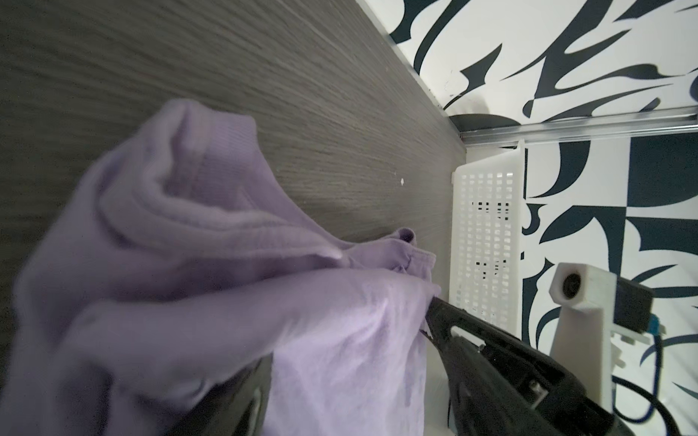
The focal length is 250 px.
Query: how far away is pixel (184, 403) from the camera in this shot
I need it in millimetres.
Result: The camera is 66mm from pixel (184, 403).
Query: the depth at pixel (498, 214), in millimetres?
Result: Looks like 387mm.
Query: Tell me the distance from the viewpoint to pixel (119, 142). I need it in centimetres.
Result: It's 7.3cm away.
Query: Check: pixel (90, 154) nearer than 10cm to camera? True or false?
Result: true
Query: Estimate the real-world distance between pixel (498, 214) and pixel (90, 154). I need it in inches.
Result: About 17.3in, straight-line.
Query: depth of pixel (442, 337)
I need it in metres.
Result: It's 0.177m away.
